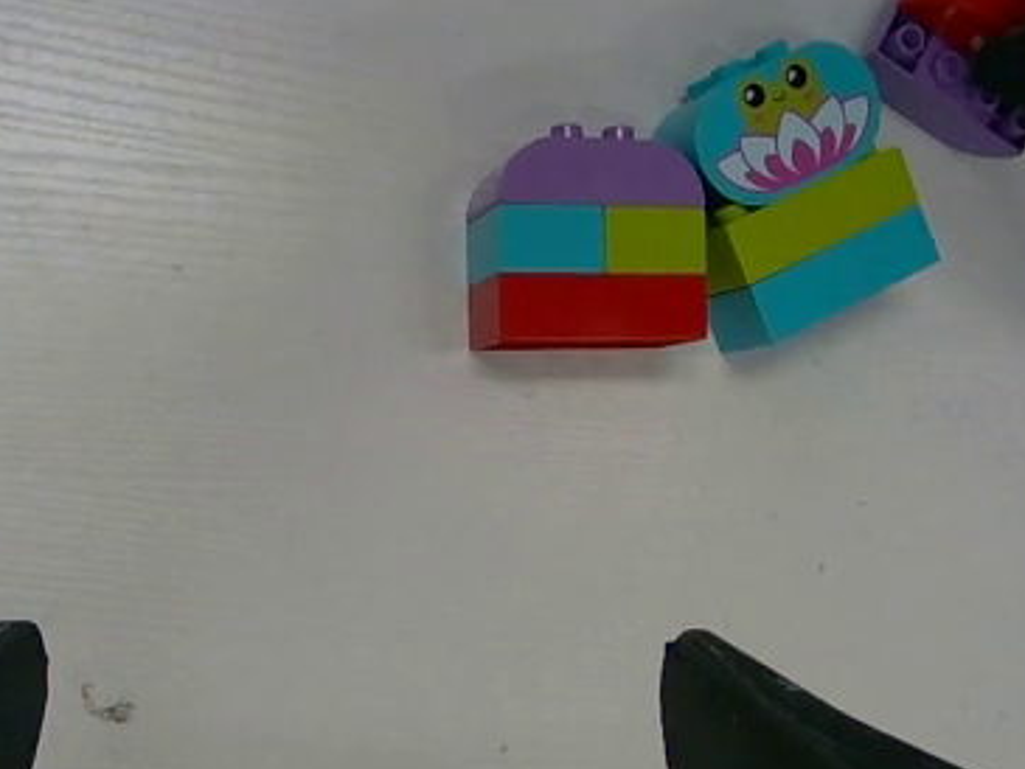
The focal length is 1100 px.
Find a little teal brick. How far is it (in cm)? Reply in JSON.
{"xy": [518, 239], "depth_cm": 30.1}
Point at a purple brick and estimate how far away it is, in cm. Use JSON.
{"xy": [560, 169], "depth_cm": 30.3}
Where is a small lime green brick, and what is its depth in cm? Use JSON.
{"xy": [650, 239], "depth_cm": 30.9}
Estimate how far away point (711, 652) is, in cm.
13.0
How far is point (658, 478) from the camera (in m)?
0.349
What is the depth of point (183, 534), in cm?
31.9
